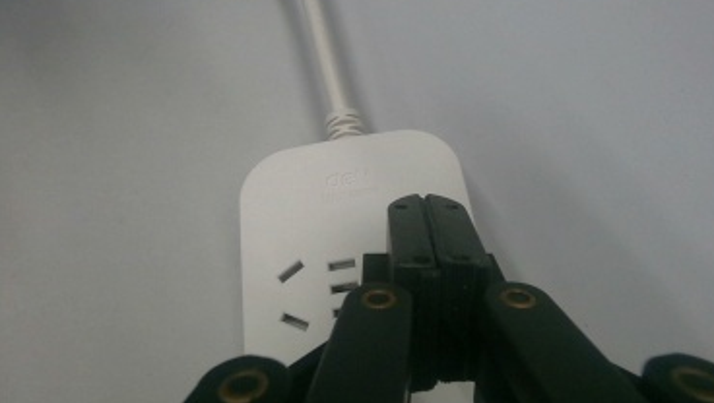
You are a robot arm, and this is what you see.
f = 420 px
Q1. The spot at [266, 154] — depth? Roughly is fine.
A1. Approximately 7 in.

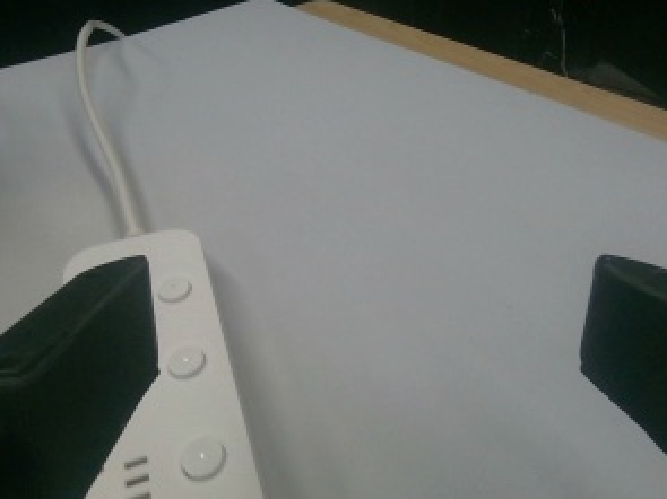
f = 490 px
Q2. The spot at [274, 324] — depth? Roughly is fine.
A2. Approximately 10 in.

